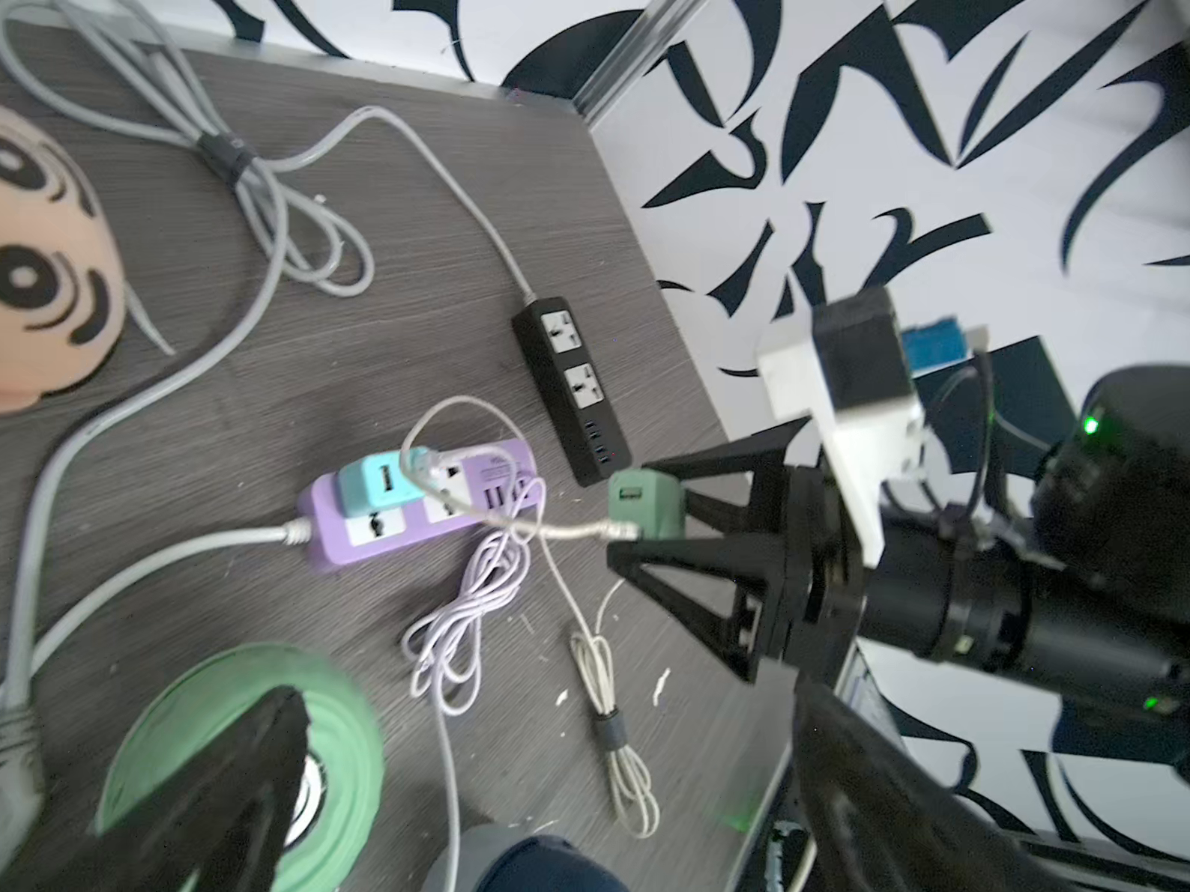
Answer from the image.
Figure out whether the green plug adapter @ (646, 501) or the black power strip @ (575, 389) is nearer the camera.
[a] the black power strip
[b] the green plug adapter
[b] the green plug adapter
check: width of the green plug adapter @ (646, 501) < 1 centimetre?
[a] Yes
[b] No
[b] No
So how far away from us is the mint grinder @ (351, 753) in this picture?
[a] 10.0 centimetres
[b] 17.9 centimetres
[b] 17.9 centimetres
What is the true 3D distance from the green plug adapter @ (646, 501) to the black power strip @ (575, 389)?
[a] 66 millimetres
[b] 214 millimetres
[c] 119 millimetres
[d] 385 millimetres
[b] 214 millimetres
